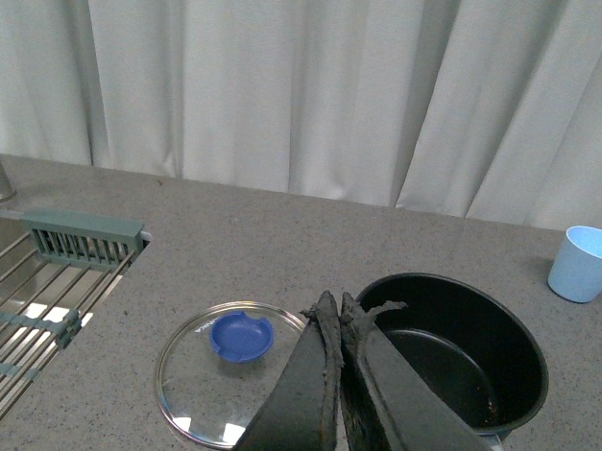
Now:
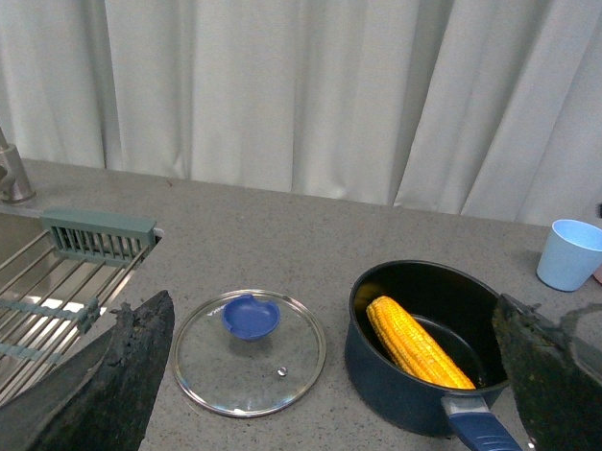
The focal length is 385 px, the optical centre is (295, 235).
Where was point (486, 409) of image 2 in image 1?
[500, 447]
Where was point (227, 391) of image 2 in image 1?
[214, 419]
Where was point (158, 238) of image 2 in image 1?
[146, 242]
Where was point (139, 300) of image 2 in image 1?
[123, 313]
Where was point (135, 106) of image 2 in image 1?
[122, 101]
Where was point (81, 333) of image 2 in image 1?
[59, 348]
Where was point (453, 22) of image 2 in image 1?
[463, 12]
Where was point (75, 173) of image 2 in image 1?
[60, 171]
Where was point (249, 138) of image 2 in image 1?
[243, 135]
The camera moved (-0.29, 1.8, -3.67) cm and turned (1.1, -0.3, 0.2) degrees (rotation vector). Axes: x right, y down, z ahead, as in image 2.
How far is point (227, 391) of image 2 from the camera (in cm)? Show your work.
Match in image 1: (214, 419)
Lens distortion: small
Corrected for the turn = (214, 419) rotated by (-1.1, 0.3, -0.2) degrees = (216, 428)
Parallax in y = 428 − 391 = 37 px
Pixels from centre = 428 − 235 = 193 px
Depth = (focal length × move down − pixels from centre × move ahead) ÷ parallax = (385 × 1.8 − 193 × (-3.67)) ÷ 37 = (693 − (-708.31)) ÷ 37 = 1401.31 ÷ 37 = 37.9 cm
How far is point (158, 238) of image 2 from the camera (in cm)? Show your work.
Match in image 1: (146, 242)
Lens distortion: small
Corrected for the turn = (146, 242) rotated by (-1.1, 0.3, -0.2) degrees = (148, 250)
Parallax in y = 250 − 238 = 12 px
Pixels from centre = 250 − 235 = 15 px
Depth = (focal length × move down − pixels from centre × move ahead) ÷ parallax = (385 × 1.8 − 15 × (-3.67)) ÷ 12 = (693 − (-55.05)) ÷ 12 = 748.05 ÷ 12 = 62.3 cm
